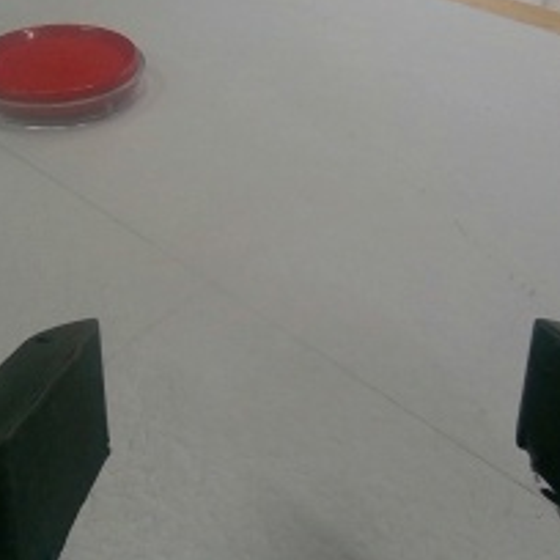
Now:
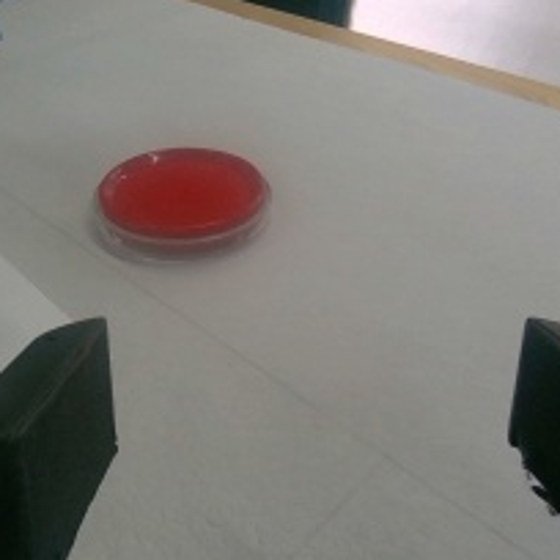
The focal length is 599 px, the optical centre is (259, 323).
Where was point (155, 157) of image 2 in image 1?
[30, 33]
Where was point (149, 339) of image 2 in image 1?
[9, 191]
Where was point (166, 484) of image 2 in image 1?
[5, 305]
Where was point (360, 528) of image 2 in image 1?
[178, 336]
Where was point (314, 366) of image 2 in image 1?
[163, 212]
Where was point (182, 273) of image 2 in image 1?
[51, 136]
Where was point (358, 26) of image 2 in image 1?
out of view
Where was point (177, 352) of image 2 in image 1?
[34, 202]
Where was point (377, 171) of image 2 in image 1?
[261, 51]
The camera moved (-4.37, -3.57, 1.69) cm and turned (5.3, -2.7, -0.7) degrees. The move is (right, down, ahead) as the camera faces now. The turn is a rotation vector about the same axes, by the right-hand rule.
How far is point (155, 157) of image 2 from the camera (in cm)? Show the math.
Same point in image 1: (30, 33)
Lens distortion: small
Without the rotation = (30, 33) rotated by (-5.3, 2.7, 0.7) degrees = (73, 100)
Parallax in x = 73 − 155 = -82 px
Pixels from centre = 73 − 259 = -186 px
Depth = (focal length × move right − pixels from centre × move ahead) / parallax = (599 × (-4.37) − (-186) × 1.69) / (-82) = (-2617.63 − (-314.34)) / (-82) = -2303.29 / (-82) = 28.1 cm
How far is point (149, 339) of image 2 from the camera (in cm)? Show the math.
Same point in image 1: (9, 191)
Lens distortion: small
Without the rotation = (9, 191) rotated by (-5.3, 2.7, 0.7) degrees = (46, 247)
Parallax in x = 46 − 149 = -103 px
Pixels from centre = 46 − 259 = -213 px
Depth = (focal length × move right − pixels from centre × move ahead) / parallax = (599 × (-4.37) − (-213) × 1.69) / (-103) = (-2617.63 − (-359.97)) / (-103) = -2257.66 / (-103) = 21.9 cm
